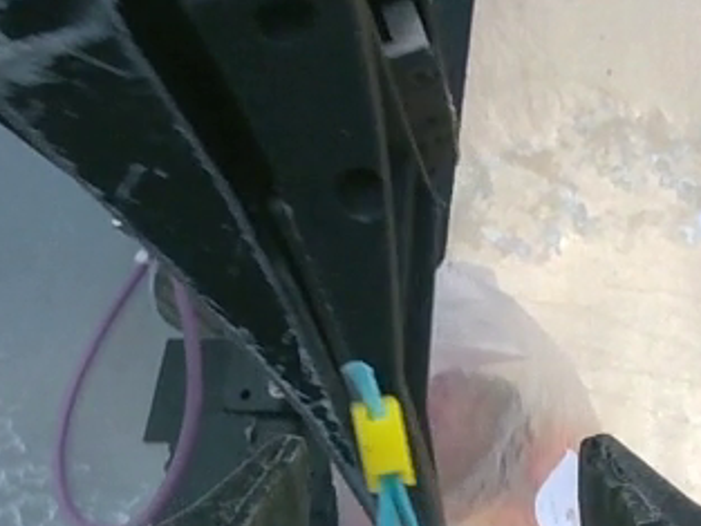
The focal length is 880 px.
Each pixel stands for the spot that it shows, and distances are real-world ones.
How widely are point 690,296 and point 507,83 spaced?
7.77 inches

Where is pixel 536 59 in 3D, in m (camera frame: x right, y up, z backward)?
(0.122, 0.132, -0.579)

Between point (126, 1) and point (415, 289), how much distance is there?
0.09m

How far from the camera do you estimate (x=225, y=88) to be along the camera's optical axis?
0.13 m

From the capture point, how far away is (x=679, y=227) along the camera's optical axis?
0.48 meters

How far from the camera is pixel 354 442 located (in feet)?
0.53

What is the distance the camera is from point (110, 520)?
0.49 meters

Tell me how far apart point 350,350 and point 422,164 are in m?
0.05

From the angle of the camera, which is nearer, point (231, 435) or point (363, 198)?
point (363, 198)

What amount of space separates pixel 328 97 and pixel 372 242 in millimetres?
28

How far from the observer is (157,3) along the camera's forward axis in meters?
0.12

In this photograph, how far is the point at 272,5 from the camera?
118 mm

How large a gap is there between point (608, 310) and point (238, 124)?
36.8 centimetres

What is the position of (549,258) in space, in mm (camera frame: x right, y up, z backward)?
(114, 3, -496)

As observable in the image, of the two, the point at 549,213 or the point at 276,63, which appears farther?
the point at 549,213

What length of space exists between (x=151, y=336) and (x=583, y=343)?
0.26m

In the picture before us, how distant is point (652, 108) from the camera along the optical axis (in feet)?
1.73

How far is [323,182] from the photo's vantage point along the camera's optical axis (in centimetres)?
14.0

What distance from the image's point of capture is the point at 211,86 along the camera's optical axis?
0.13 m

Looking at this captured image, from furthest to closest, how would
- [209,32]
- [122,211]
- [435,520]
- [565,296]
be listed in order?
[565,296], [435,520], [122,211], [209,32]

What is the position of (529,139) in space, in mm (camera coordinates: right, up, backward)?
(111, 76, -545)

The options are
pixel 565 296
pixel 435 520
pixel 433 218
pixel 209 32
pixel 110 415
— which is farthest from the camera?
pixel 110 415
